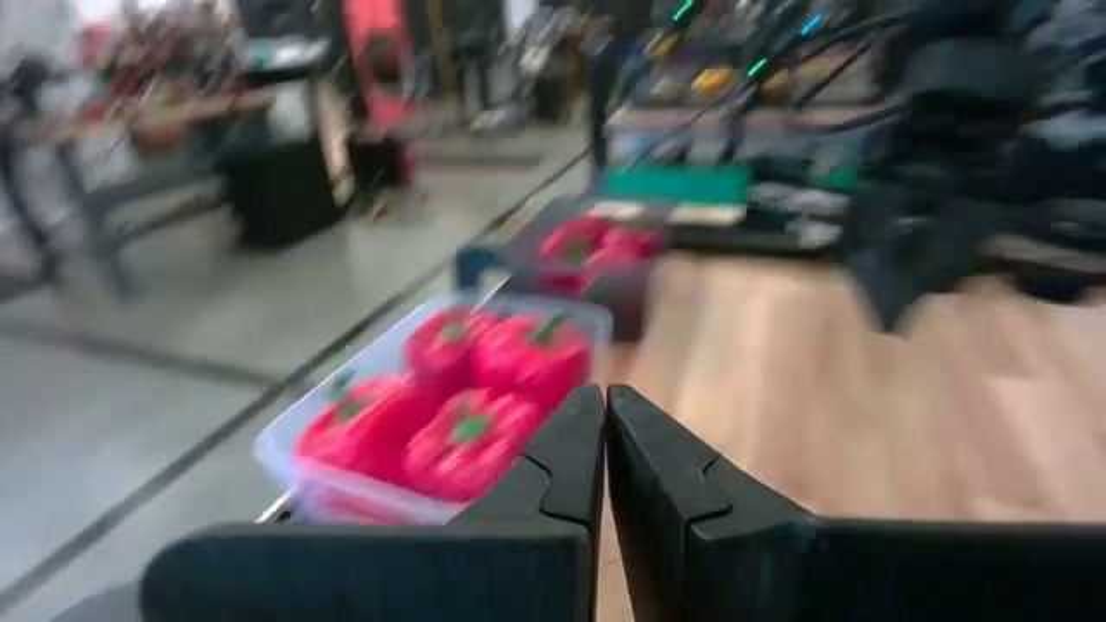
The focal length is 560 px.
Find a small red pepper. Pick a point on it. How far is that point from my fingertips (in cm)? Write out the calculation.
Where the fingertips would meet: pixel (608, 413), depth ≈ 11.0 cm
Small red pepper: pixel (531, 356), depth ≈ 33.7 cm
Forward = object depth - fingertip depth = 33.7 - 11.0 = 22.7 cm
Right of the fingertips ≈ -2.5 cm
Down from the fingertips ≈ 0.6 cm
Distance = √(forward² + right² + down²) = √(22.7² + (-2.5)² + 0.6²) = 22.8 cm
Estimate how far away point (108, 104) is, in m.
2.961
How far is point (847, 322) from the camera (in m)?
0.513
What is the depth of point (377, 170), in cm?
416.7
